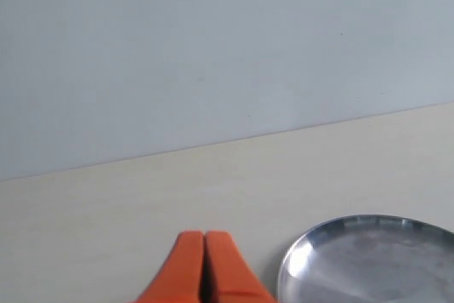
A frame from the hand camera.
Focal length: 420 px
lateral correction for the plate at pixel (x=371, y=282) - right
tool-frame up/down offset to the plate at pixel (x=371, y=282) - 0.224 m down
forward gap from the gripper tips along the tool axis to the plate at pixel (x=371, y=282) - 0.283 m
